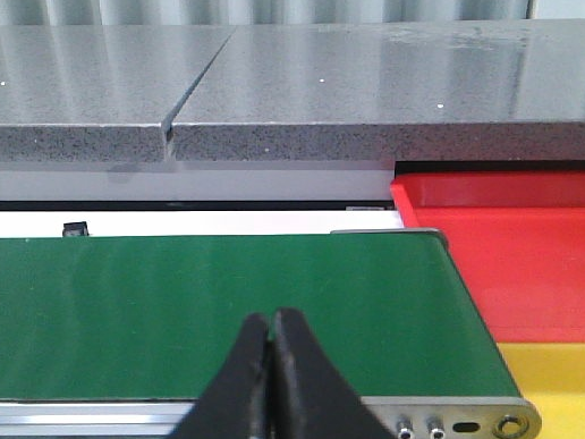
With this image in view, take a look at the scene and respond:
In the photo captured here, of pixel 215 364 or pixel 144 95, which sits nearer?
pixel 215 364

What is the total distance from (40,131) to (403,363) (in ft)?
1.350

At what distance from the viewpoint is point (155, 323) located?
0.988 ft

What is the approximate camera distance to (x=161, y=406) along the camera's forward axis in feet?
0.832

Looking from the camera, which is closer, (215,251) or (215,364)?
(215,364)

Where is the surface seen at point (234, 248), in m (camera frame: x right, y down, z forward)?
(-0.039, 0.020, 0.369)

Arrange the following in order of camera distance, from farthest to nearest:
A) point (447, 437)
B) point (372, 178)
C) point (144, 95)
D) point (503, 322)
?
point (144, 95) → point (372, 178) → point (503, 322) → point (447, 437)

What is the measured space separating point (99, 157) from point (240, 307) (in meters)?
0.292

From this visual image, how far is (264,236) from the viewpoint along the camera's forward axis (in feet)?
1.257

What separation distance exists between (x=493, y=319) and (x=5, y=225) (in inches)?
17.91

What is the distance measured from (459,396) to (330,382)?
192 millimetres

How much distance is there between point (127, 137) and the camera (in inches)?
20.56

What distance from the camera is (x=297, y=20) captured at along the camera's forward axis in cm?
105.6

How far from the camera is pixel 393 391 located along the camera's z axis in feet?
0.848

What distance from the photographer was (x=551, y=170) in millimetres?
549

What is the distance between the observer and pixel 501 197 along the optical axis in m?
0.555

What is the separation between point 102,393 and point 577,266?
38.6 centimetres

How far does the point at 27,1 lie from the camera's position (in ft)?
3.535

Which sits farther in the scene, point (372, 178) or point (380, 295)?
point (372, 178)

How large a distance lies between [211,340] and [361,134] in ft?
0.959

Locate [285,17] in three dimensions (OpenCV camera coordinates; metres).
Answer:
(-0.014, -0.386, 1.061)

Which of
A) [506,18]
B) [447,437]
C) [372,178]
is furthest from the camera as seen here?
[506,18]

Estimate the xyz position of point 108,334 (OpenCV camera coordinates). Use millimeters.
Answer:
(-97, 60, 293)
